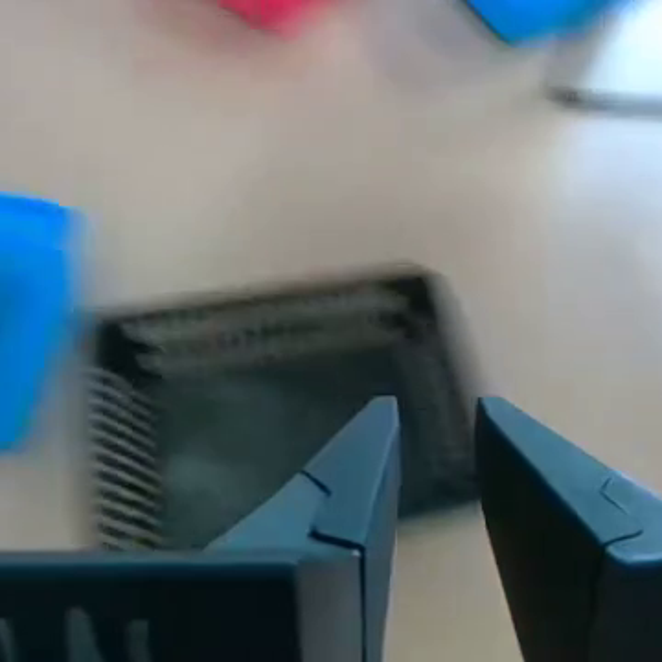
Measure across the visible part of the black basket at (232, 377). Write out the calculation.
Actual span: about 16.7 cm
Edge pixels: (92, 439), (463, 386)
Span in the image = sqrt((463 - 92)^2 + (439 - 386)^2) = 375 px
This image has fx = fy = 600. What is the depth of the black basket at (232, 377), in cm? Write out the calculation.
Distance = focal length * actual span / span in the image = 600 * 16.7 / 375 = 26.7 cm
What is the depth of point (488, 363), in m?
0.32
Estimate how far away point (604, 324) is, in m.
0.34
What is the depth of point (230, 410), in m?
0.29
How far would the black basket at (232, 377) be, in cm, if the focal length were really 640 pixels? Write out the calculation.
Distance = focal length * actual span / span in the image = 640 * 16.7 / 375 = 28.5 cm
